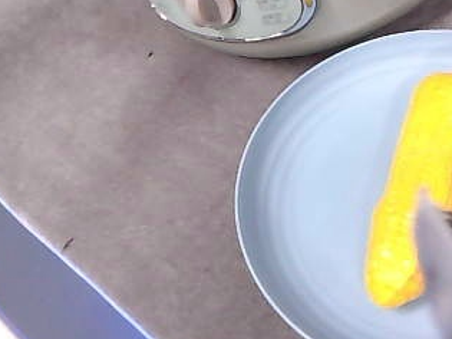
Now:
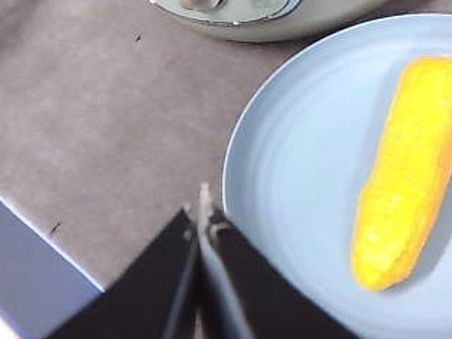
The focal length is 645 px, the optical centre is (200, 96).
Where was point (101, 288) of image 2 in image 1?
[113, 303]
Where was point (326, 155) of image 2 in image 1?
[338, 171]
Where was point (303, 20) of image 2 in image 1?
[314, 36]
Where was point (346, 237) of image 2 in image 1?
[359, 254]
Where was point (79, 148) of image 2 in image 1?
[92, 164]
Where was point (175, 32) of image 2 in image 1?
[187, 48]
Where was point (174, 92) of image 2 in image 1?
[186, 108]
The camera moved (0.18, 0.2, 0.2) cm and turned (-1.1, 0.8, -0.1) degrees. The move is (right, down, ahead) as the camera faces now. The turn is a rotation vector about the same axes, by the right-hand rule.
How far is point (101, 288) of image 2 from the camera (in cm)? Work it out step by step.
Match in image 1: (113, 303)
Lens distortion: small
Without the rotation = (113, 303) rotated by (1.1, -0.8, 0.1) degrees = (104, 290)
Shift in x = 104 - 101 = 3 px, too small to triangulate
Depth ~ 38.1 cm
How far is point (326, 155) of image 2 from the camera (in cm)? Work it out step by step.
Match in image 1: (338, 171)
Lens distortion: small
Without the rotation = (338, 171) rotated by (1.1, -0.8, 0.1) degrees = (328, 159)
Shift in y = 159 - 155 = 4 px, too small to triangulate
Depth ~ 37.4 cm
